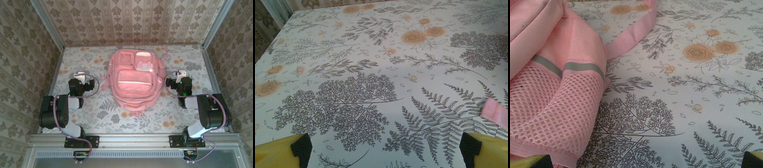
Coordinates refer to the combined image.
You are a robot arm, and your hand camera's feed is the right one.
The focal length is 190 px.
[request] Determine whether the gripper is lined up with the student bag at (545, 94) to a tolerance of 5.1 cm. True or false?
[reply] False
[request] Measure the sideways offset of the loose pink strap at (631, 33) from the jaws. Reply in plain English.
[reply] That's 1.9 cm to the left.
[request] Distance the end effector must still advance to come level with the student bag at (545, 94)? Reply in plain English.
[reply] 7.1 cm.
